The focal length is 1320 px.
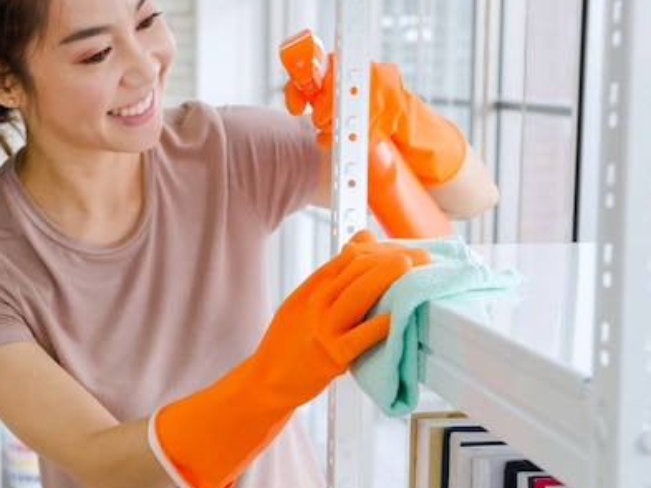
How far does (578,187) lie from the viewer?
1999mm

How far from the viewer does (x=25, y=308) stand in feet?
4.89

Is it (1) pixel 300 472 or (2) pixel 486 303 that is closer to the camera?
(2) pixel 486 303

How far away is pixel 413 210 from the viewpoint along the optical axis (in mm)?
1306

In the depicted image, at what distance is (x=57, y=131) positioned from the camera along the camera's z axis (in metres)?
1.52

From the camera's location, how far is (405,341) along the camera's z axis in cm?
83

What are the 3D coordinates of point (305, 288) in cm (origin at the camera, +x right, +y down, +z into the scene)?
(-1, 3, 95)

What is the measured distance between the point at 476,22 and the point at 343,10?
5.34 ft

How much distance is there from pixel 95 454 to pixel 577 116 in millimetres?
1065

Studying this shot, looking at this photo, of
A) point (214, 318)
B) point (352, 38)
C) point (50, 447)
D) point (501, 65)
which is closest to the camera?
point (352, 38)

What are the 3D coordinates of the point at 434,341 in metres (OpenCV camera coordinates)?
(0.07, 0.06, 0.80)

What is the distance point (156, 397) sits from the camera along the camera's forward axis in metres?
1.55

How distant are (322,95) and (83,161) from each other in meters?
0.40

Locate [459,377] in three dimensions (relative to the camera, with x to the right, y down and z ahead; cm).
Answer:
(8, 8, 76)

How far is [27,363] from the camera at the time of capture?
4.58 feet

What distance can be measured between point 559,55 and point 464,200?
100 cm

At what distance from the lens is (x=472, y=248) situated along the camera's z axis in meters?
1.08

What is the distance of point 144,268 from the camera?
158 centimetres

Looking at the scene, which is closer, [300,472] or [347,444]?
[347,444]

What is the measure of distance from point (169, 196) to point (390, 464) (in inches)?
99.7

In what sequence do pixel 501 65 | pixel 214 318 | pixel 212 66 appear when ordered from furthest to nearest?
pixel 212 66 → pixel 501 65 → pixel 214 318

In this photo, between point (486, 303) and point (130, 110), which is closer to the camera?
point (486, 303)

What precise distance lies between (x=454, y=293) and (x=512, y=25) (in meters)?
1.86
